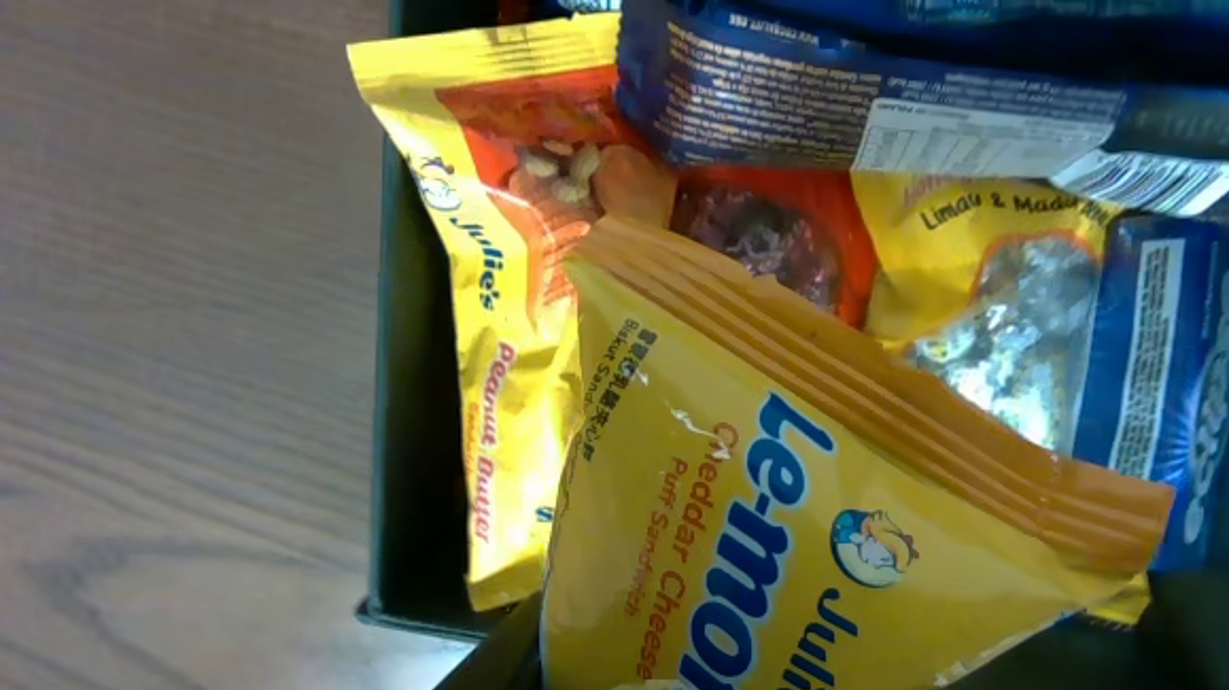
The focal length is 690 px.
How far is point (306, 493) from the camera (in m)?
0.23
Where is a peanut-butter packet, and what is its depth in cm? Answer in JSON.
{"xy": [478, 319], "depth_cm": 14.0}
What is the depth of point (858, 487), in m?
0.06
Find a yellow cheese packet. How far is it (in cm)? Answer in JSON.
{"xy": [807, 574], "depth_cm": 6.2}
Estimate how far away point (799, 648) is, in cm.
6.3
